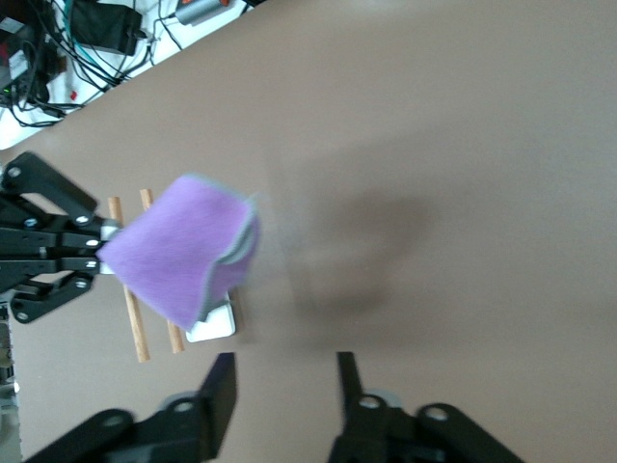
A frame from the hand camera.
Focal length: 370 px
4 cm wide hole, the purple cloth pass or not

No

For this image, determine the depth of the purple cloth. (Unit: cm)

23.4 cm

